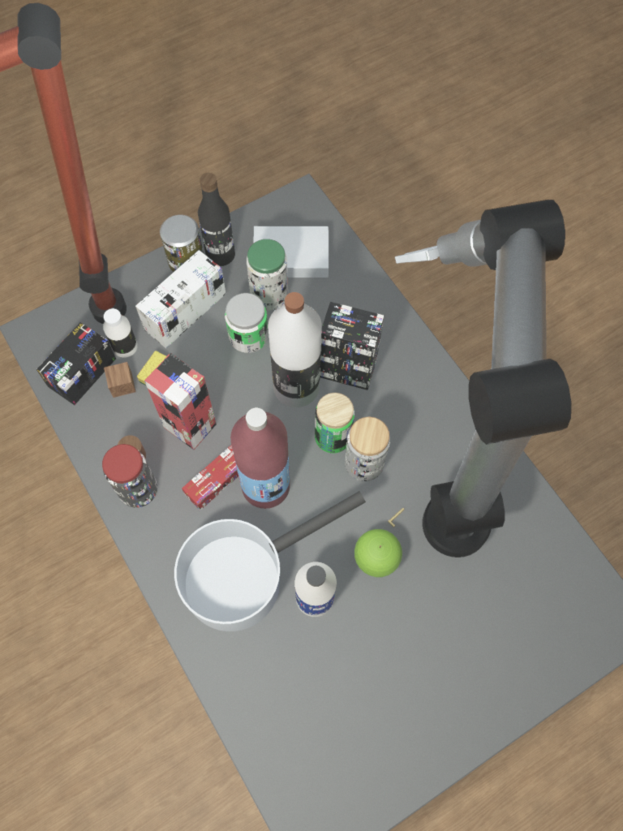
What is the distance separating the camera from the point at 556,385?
967 millimetres

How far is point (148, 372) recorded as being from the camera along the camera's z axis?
1.54 meters

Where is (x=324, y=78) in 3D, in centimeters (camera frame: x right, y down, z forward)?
(4.2, -113.6, 276.4)

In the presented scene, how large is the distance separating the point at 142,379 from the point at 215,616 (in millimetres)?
461

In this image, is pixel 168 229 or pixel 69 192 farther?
pixel 168 229

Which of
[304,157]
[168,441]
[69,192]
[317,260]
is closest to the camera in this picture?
[69,192]

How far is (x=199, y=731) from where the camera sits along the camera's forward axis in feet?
6.39

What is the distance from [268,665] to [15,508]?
1087 millimetres

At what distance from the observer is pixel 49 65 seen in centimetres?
103.3

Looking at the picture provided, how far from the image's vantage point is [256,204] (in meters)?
1.73

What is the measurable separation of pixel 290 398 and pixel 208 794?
1008 mm

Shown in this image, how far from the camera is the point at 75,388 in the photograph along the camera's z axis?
150.5 cm

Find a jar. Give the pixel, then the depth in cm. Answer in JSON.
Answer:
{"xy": [130, 475], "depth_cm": 133.3}

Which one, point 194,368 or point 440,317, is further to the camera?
point 440,317

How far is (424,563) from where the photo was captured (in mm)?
1425

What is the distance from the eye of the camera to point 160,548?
1433 millimetres

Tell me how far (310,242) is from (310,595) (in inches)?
28.80

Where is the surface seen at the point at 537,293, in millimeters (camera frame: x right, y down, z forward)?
(300, -162, 1091)
